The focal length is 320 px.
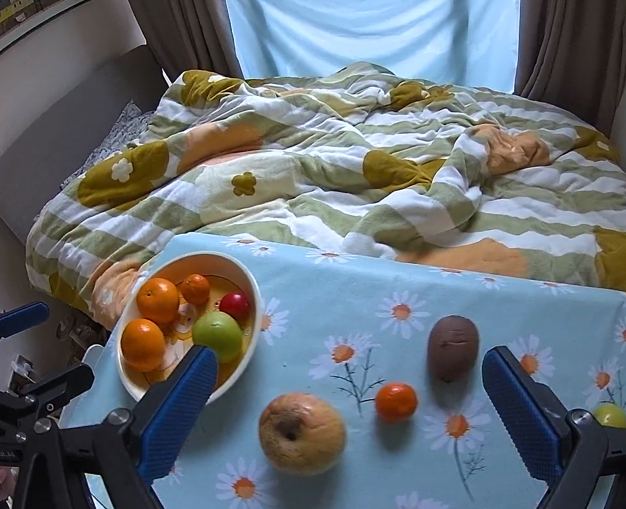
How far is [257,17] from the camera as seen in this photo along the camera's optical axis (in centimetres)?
120.7

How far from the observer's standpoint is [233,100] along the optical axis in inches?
34.99

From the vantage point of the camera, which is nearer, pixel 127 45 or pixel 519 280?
pixel 519 280

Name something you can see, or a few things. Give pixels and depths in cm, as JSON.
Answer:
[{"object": "yellow-brown apple", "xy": [301, 432], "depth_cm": 21.0}, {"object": "mandarin", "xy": [395, 401], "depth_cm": 23.7}, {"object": "brown oval fruit", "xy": [452, 347], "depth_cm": 25.0}, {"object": "cream bowl", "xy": [256, 315], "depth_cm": 31.2}]

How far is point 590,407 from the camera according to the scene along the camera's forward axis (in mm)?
197

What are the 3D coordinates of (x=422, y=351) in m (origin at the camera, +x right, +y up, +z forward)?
(0.107, -0.096, 0.288)

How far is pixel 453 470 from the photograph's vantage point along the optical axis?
21.0cm

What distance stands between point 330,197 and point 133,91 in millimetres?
1242

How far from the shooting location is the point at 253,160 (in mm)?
794

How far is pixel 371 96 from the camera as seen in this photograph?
3.147ft

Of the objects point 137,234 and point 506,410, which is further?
point 137,234

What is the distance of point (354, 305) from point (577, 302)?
0.884 feet

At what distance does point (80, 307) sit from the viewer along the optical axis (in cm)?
81.7

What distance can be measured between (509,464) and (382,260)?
277 millimetres

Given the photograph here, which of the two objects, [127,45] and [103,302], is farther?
[127,45]

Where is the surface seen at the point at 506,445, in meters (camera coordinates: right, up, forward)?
(0.171, -0.175, 0.209)

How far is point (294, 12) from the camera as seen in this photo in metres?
1.15

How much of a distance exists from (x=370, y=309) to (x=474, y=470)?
0.653ft
